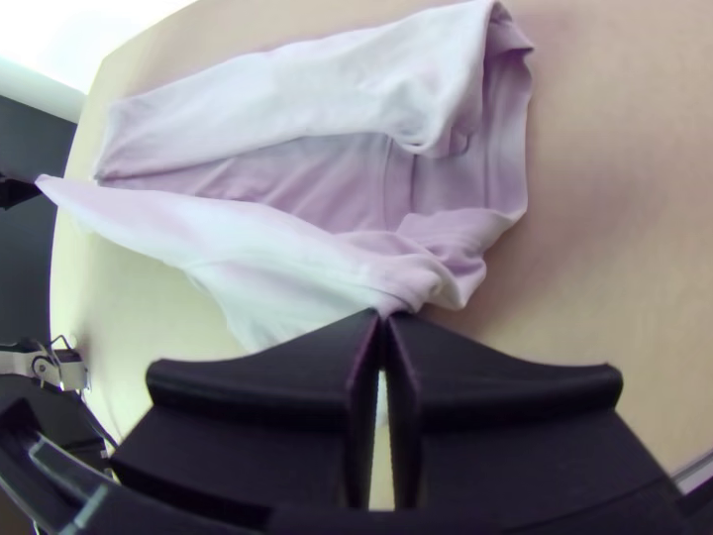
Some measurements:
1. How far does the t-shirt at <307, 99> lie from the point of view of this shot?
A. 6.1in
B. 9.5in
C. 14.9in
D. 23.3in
B
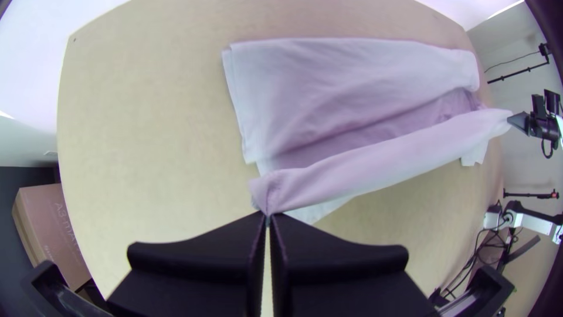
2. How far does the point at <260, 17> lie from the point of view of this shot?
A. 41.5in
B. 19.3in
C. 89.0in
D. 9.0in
D
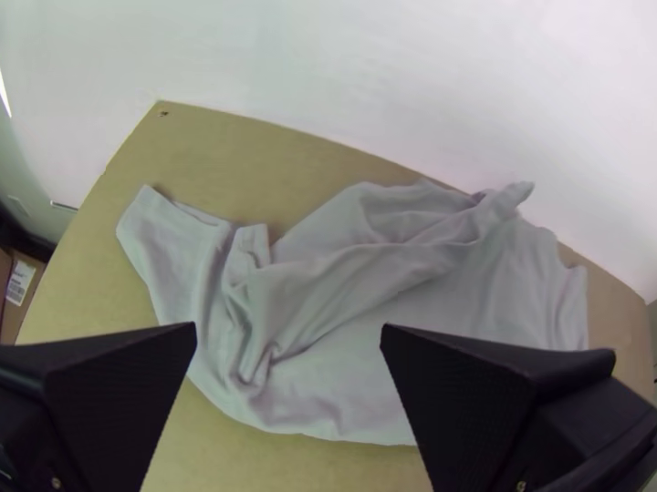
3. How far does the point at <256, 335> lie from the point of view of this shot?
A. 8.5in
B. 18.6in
A
